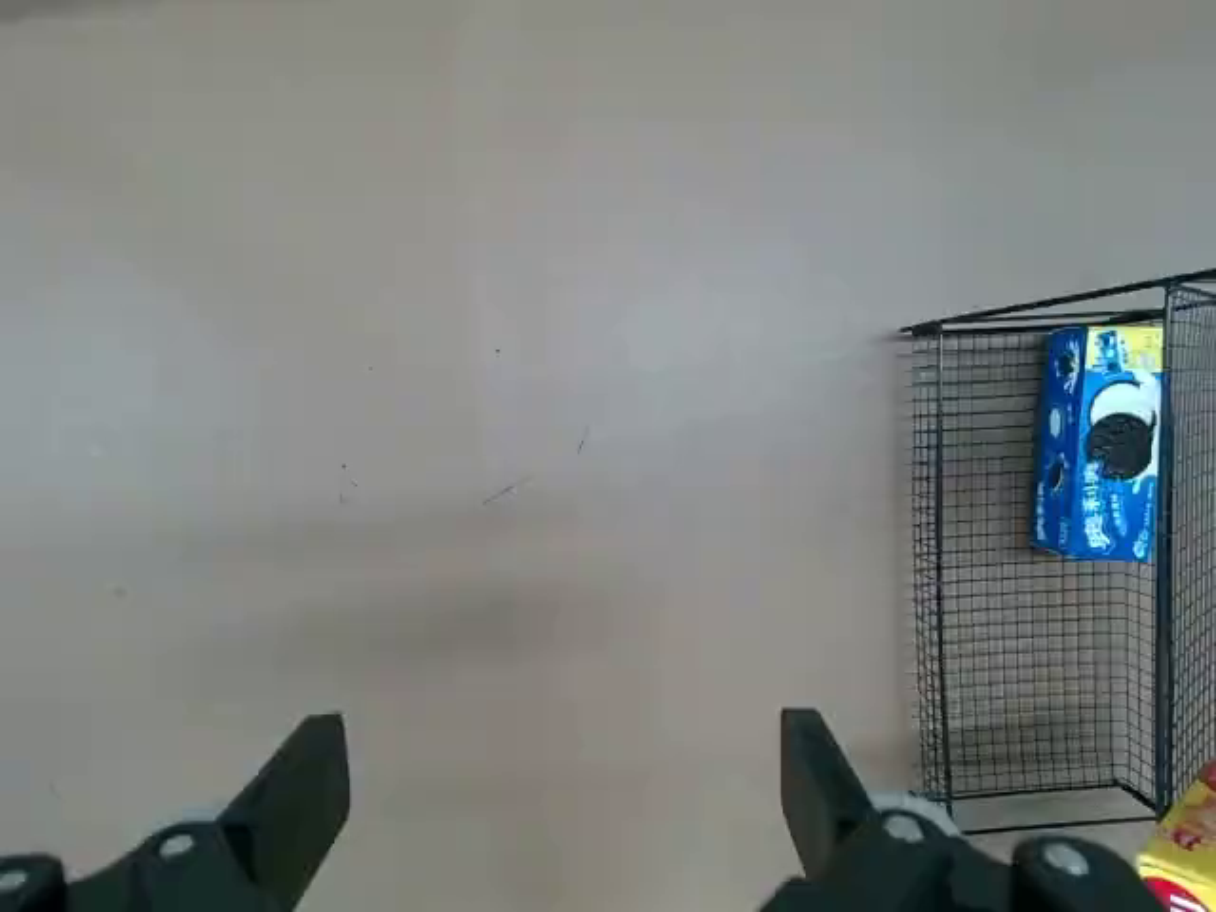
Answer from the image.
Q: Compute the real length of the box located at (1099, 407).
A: 16.9 centimetres.
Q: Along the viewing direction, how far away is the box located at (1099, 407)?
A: 53.5 centimetres.
